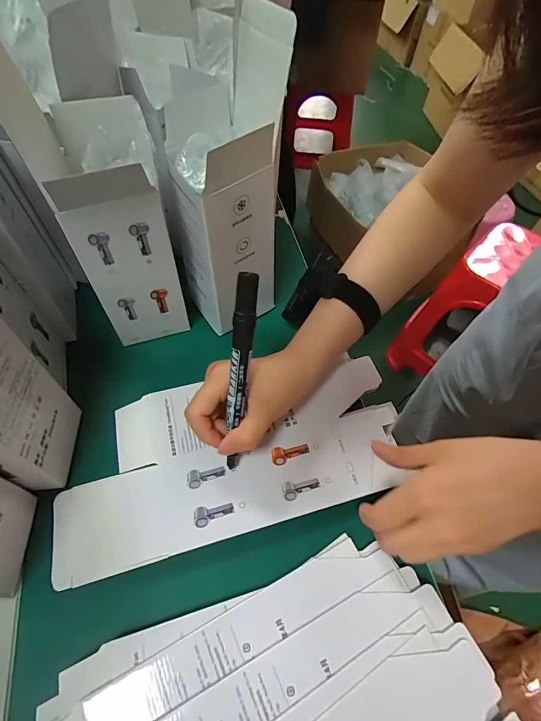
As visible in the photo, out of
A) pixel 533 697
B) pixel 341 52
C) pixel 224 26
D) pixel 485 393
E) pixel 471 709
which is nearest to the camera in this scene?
pixel 471 709

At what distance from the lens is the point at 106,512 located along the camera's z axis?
11.42 inches

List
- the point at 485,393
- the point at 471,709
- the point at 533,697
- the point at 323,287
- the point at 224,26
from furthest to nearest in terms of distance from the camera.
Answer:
the point at 533,697, the point at 485,393, the point at 224,26, the point at 323,287, the point at 471,709

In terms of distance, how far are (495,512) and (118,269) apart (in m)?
0.32

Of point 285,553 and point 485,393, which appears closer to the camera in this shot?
point 285,553

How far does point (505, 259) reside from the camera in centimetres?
97.6

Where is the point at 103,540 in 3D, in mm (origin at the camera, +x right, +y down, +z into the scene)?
(-125, 135, 280)

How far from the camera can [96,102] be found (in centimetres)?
27.0

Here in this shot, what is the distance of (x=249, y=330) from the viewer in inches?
9.89

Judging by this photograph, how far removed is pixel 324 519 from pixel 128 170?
284 millimetres

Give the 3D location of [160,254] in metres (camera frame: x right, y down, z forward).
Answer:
(-0.092, -0.089, 0.312)

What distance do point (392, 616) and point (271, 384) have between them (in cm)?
17.7

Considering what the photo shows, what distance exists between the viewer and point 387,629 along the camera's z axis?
244 millimetres

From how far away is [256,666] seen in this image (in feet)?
0.76

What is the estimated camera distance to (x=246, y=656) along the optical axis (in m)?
0.23

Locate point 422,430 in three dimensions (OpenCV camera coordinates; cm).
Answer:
(27.0, 12.4, 65.9)

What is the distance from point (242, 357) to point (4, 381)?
0.15 metres

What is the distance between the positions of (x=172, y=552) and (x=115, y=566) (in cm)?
4.1

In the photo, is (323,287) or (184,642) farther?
(323,287)

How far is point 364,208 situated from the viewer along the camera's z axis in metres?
1.24

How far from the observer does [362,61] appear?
1.28m

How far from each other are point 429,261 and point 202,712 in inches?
14.51

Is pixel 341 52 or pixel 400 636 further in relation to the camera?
pixel 341 52
